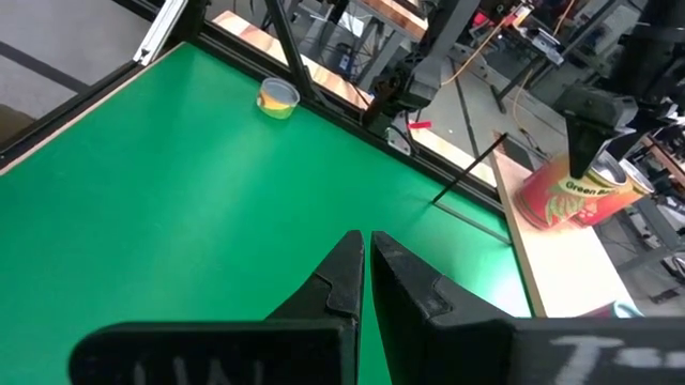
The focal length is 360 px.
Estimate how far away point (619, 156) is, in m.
0.41
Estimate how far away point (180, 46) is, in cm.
56.7
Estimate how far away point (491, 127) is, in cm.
341.6
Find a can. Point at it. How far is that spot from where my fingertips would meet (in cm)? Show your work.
Where the fingertips would meet: pixel (378, 253), depth ~ 10.9 cm
Can: pixel (552, 196), depth ~ 42.2 cm
Forward = object depth - fingertip depth = 42.2 - 10.9 = 31.3 cm
Right of the fingertips ~ 24.0 cm
Down from the fingertips ~ -1.5 cm
Straight-line distance = sqrt(forward**2 + right**2 + down**2) = sqrt(31.3**2 + 24.0**2 + (-1.5)**2) = 39.5 cm
